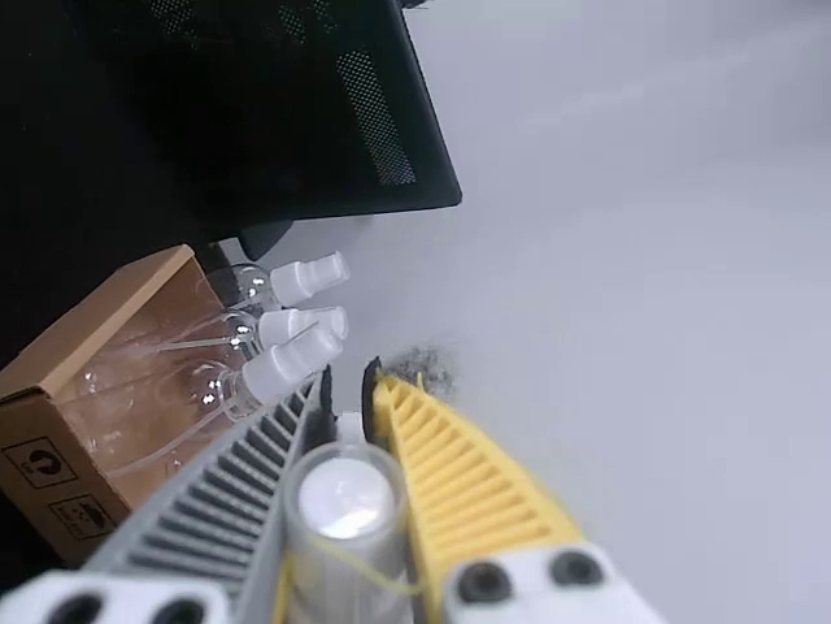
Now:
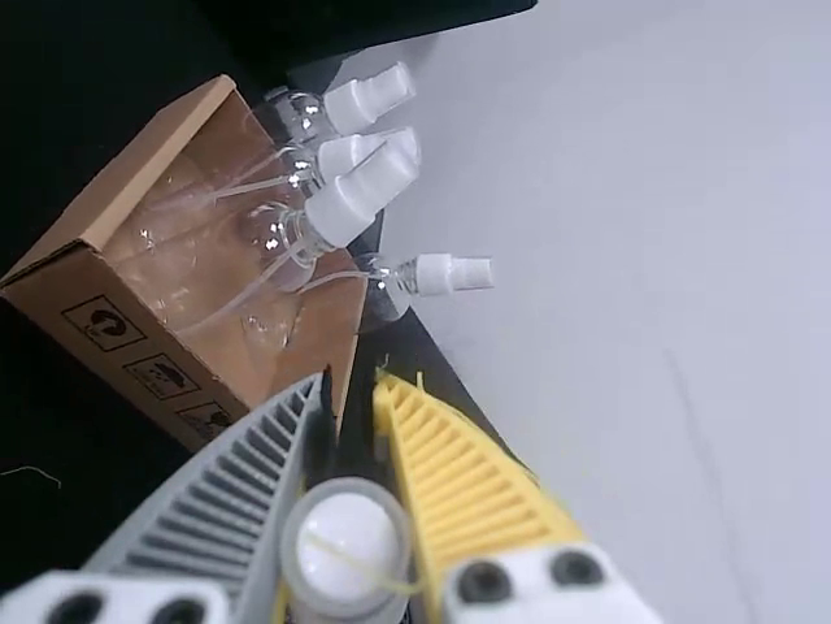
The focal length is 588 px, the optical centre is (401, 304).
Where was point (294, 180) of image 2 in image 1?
[235, 342]
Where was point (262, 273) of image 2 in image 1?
[195, 424]
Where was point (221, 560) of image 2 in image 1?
on the gripper
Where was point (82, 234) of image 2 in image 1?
[40, 382]
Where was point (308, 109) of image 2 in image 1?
[255, 281]
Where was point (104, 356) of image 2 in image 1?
[33, 493]
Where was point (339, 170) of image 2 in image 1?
[276, 340]
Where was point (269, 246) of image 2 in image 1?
[206, 400]
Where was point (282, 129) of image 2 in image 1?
[231, 294]
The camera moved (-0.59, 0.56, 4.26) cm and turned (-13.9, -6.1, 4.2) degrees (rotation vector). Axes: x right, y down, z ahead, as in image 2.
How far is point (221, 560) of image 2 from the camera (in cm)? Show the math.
Match in image 1: it moves with the camera, so can't triangulate
Estimated depth ≈ 8.4 cm
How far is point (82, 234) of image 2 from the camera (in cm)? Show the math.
Match in image 1: (40, 382)
Lens distortion: small
Corrected for the turn = (40, 382) rotated by (13.9, 6.1, -4.2) degrees = (125, 261)
Parallax in x = 125 − 82 = 43 px
Pixels from centre = 125 − 401 = -276 px
Depth = (focal length × move right − pixels from centre × move ahead) / parallax = (588 × (-0.59) − (-276) × 4.26) / 43 = (-346.92 − (-1175.76)) / 43 = 828.84 / 43 = 19.3 cm
